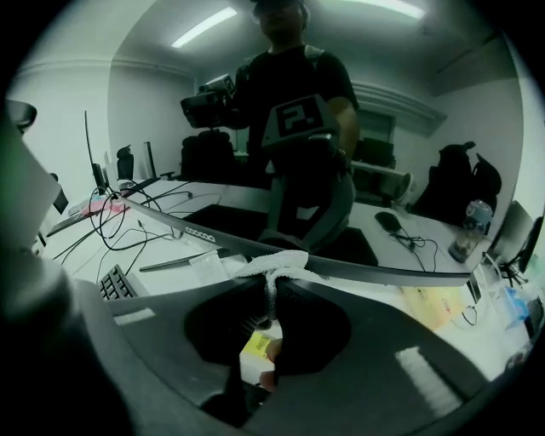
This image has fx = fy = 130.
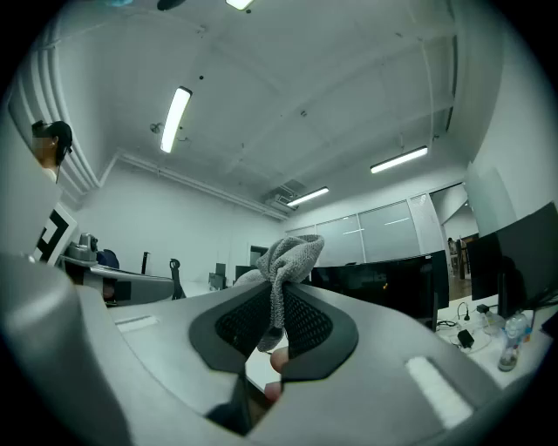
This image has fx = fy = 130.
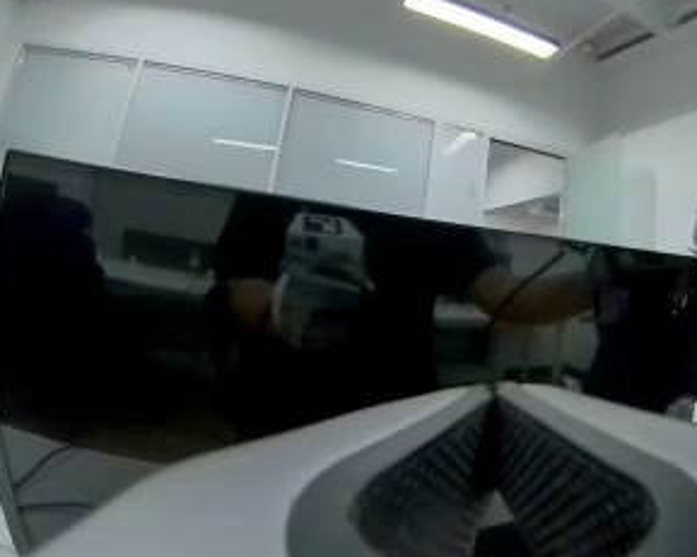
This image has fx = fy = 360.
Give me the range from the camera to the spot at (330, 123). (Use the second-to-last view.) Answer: Around 2.10 m.
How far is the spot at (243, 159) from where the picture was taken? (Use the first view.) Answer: Around 2.69 m.
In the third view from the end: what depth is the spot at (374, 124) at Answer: Around 1.72 m.
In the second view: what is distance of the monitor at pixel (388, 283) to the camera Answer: Around 0.45 m.
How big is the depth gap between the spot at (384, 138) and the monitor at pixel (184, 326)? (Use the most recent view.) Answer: Around 2.51 m.
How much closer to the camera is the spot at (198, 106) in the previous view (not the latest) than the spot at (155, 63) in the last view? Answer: 0.97 m.
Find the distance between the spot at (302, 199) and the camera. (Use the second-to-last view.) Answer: Around 3.27 m.
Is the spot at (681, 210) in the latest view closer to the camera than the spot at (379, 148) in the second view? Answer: Yes.
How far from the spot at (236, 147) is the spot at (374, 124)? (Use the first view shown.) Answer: Around 2.88 m.
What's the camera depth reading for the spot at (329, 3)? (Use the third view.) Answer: Around 2.58 m.
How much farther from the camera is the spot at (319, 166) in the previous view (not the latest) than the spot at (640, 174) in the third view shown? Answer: 1.13 m.
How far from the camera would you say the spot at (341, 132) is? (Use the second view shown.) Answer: Around 2.29 m.
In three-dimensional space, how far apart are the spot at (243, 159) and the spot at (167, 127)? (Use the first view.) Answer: Around 2.19 m.
